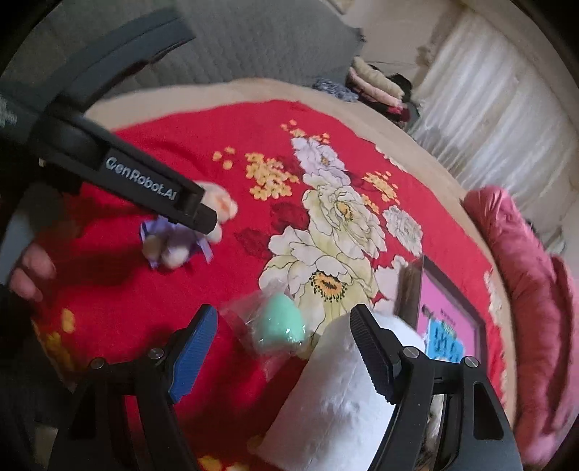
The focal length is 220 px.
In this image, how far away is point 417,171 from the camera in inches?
28.70

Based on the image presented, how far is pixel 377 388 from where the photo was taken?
7.1 centimetres

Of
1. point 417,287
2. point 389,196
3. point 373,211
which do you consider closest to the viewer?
point 417,287

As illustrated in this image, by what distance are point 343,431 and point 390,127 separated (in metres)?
1.508

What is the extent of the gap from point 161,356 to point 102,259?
0.141 metres

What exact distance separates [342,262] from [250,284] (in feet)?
0.372

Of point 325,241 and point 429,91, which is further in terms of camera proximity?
point 429,91

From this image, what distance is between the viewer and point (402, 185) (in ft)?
1.649

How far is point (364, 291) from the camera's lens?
23.9cm

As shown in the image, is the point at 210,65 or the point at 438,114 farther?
the point at 438,114

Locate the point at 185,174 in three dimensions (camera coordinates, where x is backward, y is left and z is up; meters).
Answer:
(-0.243, 0.123, 0.090)

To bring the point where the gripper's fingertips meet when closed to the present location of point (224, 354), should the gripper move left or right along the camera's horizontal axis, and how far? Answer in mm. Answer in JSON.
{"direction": "left", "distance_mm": 48}

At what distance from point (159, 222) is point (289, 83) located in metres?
1.092

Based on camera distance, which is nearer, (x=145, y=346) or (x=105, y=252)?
(x=145, y=346)

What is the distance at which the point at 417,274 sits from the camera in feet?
0.873

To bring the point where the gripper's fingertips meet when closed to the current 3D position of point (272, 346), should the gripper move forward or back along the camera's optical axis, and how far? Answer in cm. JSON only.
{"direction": "forward", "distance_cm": 2.0}

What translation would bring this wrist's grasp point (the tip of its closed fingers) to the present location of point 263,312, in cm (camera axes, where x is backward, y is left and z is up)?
(-3.4, 1.8, -1.2)

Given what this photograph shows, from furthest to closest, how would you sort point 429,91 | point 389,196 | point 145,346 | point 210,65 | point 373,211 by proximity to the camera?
1. point 429,91
2. point 210,65
3. point 389,196
4. point 373,211
5. point 145,346

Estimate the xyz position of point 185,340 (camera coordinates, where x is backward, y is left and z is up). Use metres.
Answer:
(-0.079, 0.041, -0.038)

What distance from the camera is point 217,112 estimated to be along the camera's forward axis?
0.359m

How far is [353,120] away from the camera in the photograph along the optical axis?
77.8 cm

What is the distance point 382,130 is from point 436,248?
0.821m

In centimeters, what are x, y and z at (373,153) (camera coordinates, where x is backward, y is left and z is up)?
(-54.8, -24.2, 26.1)

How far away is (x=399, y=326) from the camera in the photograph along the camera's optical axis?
13.7 cm

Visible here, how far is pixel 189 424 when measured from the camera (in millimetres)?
109

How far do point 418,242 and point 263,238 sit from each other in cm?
32.3

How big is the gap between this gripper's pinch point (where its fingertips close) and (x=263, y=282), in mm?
76
